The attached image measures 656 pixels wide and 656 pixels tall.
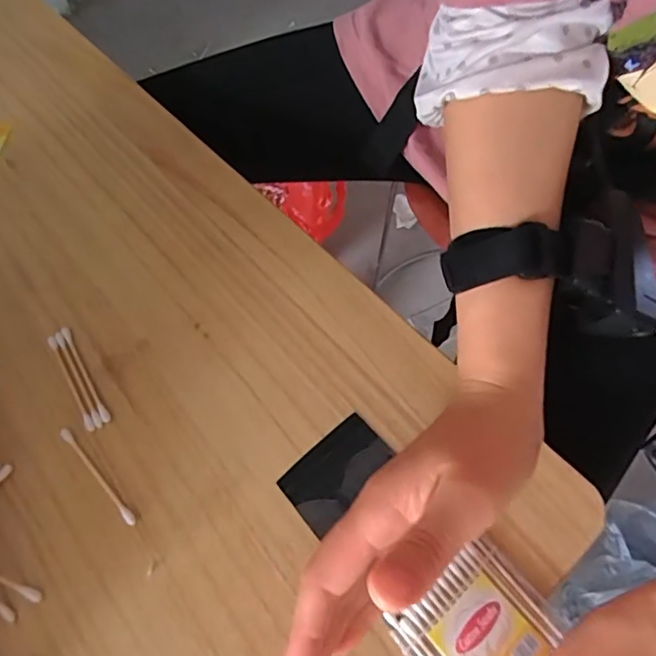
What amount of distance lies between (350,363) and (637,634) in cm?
18.0

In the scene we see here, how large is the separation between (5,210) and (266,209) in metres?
0.191

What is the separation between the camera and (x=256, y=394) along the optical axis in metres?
0.325

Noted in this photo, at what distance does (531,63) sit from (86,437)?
307mm

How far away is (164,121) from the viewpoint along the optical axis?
1.374 ft

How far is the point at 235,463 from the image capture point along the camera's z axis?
30.8 cm

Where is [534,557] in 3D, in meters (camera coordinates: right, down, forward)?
(0.104, 0.115, 0.289)

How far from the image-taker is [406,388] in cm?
32.7

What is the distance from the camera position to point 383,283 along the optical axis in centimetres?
94.6

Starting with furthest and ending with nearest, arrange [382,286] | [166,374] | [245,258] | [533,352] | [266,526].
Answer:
[382,286], [245,258], [166,374], [266,526], [533,352]

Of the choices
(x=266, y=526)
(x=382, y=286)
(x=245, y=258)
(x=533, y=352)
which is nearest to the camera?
(x=533, y=352)

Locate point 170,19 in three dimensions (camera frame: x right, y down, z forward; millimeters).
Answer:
(-355, -696, 1166)

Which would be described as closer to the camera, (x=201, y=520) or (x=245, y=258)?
(x=201, y=520)

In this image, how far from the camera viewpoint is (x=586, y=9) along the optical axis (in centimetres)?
25.3

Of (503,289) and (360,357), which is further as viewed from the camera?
(360,357)

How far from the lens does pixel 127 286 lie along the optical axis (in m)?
0.358

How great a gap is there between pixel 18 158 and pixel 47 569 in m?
0.296

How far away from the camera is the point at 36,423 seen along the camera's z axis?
31.3 centimetres

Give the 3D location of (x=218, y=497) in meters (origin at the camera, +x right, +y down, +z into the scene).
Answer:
(-0.060, 0.091, 0.300)

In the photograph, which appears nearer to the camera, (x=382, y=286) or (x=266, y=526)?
(x=266, y=526)

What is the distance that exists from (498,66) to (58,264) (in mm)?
298

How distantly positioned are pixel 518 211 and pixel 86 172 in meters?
0.310

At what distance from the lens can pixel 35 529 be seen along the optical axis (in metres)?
0.289
